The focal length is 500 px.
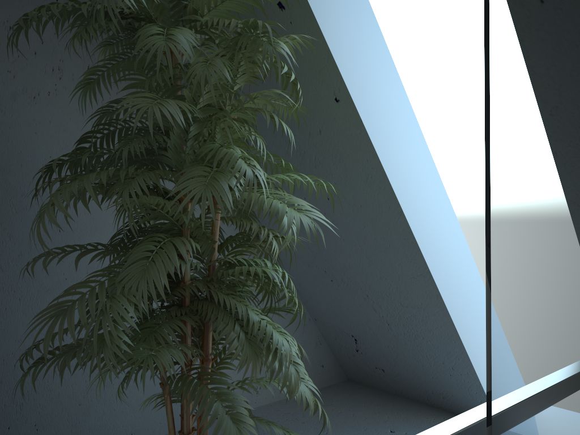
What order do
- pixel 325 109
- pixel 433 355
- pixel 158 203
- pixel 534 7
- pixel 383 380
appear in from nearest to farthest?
pixel 534 7 < pixel 158 203 < pixel 325 109 < pixel 433 355 < pixel 383 380

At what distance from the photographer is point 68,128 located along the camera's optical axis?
92.3 inches

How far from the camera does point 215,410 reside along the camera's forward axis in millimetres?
1329

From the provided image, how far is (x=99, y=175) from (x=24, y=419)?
1.51m

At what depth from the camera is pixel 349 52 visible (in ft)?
6.44

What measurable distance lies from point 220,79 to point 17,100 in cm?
127

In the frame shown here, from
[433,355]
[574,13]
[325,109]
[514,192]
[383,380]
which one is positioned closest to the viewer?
[514,192]

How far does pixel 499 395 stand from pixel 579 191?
10.6 inches

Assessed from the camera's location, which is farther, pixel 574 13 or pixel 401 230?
pixel 401 230

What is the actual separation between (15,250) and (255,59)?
1.53m

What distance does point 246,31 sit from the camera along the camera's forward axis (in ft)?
4.27

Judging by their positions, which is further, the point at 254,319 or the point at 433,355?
the point at 433,355

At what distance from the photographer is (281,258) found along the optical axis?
310 cm

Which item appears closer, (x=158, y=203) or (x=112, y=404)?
(x=158, y=203)

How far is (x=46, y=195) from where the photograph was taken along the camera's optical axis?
7.48 feet

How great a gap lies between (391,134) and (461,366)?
1305 millimetres

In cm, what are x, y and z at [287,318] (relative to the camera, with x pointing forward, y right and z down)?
(321, -2, 65)

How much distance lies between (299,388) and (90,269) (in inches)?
54.8

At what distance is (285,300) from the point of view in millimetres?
3199

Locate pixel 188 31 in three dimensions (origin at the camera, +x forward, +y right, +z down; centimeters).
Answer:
(133, -27, -49)

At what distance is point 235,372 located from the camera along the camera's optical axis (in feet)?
9.66

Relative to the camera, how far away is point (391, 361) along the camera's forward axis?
3.03m

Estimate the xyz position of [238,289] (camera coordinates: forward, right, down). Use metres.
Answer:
(1.71, -0.17, 0.25)
